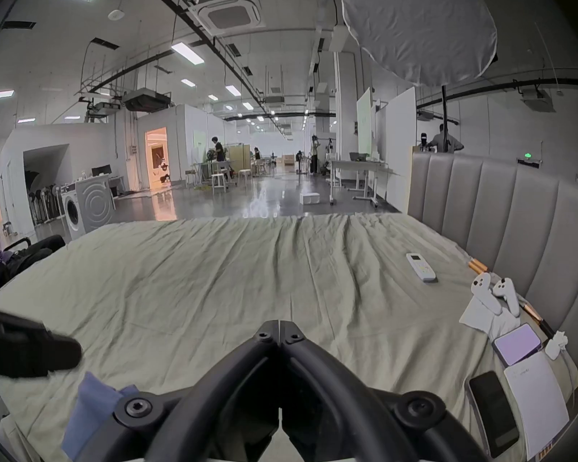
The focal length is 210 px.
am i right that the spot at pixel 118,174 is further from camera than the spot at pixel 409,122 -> yes
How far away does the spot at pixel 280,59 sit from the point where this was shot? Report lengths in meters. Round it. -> 5.4m
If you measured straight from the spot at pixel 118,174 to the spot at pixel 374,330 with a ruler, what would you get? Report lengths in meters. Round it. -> 8.4m
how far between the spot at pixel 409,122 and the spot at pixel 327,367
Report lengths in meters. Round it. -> 3.0m
